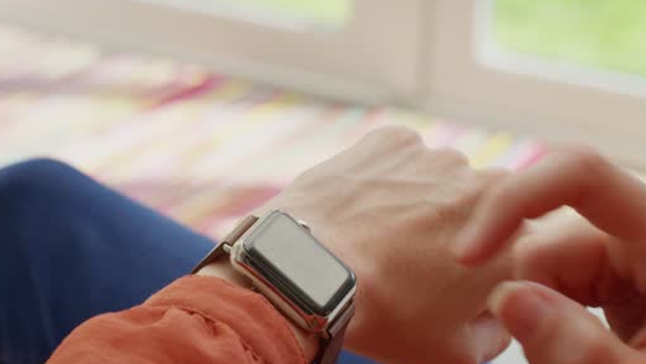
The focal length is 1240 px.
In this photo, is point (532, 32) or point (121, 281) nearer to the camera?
point (121, 281)

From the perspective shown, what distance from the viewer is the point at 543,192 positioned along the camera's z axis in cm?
69

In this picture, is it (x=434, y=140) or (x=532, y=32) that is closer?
(x=434, y=140)

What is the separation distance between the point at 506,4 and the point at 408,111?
37 centimetres

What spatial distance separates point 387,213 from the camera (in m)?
0.95

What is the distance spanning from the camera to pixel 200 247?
43.2 inches

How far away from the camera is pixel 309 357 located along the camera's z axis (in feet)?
2.66

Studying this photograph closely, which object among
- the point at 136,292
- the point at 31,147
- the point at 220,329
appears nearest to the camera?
the point at 220,329

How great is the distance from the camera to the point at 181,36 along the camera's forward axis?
9.21ft

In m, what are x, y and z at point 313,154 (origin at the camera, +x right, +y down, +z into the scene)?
(-0.02, -0.05, 2.32)

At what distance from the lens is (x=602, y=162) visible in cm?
72

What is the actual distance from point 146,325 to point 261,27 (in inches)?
80.4

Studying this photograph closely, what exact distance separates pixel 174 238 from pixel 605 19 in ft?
6.33

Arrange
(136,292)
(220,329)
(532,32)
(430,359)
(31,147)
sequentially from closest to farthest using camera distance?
(220,329) < (430,359) < (136,292) < (31,147) < (532,32)

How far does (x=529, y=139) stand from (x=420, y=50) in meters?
0.30

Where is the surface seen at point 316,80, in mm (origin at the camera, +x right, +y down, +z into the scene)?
(-15, -215, 2655)

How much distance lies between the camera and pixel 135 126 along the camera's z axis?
2.43 meters

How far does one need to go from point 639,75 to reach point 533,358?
1.81m

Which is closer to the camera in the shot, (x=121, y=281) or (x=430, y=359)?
(x=430, y=359)

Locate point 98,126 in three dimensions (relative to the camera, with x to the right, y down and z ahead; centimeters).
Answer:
(-44, -11, 243)

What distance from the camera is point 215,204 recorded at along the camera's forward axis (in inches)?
82.7

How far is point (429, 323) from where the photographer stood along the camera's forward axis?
0.89 m

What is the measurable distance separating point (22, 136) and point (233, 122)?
41cm
